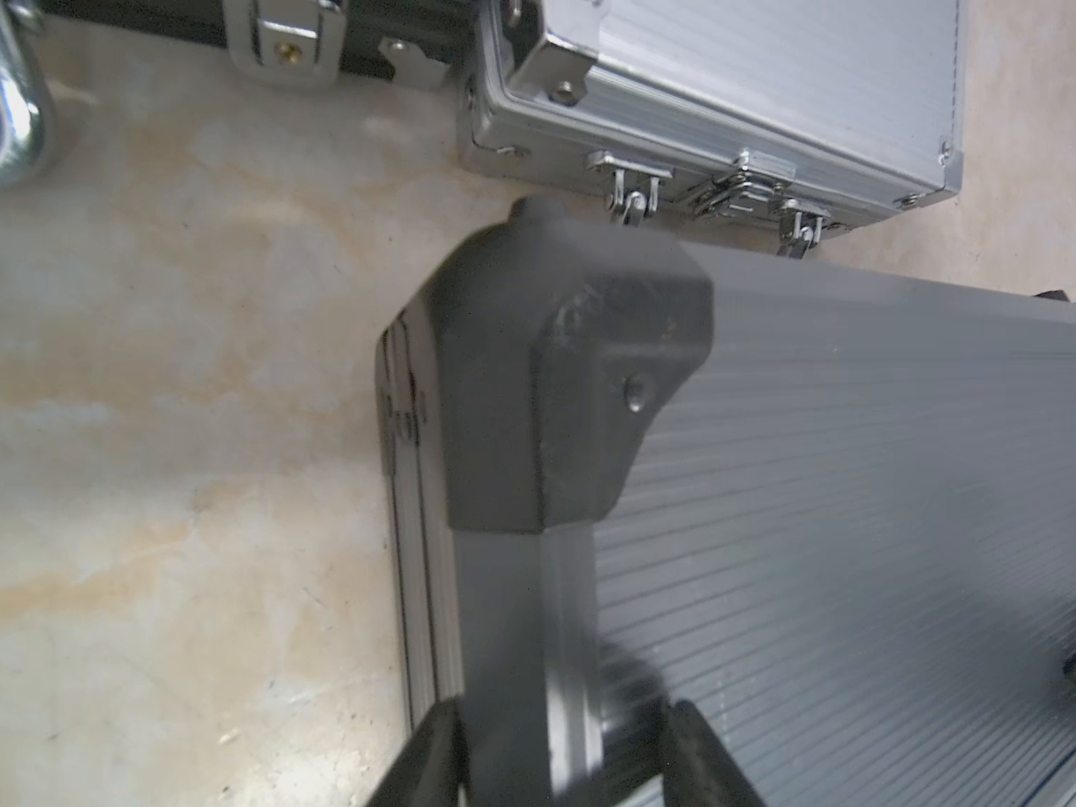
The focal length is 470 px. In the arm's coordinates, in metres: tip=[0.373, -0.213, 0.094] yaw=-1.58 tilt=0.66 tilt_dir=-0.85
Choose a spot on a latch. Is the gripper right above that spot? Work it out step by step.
Latch: at (633, 198)
Where the gripper would land: (425, 581)
Error right in the image ≈ 0.065 m
Error up in the image ≈ 0.123 m
Image right, in the arm's axes = (cos(yaw), sin(yaw)) = (cos(-1.58), sin(-1.58)) = (-0.009, -1.000)
Image up, in the arm's axes = (-sin(yaw), cos(yaw)) = (1.000, -0.009)
Move = error right · image right + error up · image up = 0.065 · (-0.009, -1.000) + 0.123 · (1.000, -0.009) = (0.122, -0.066) m
Goal = tip + move = (0.373, -0.213) + (0.122, -0.066) = (0.495, -0.279) m
Length of the move = √(0.122² + (-0.066)²) = 0.139 m
Lined up (within 0.02 m)? 0.139 ≥ 0.02, so no
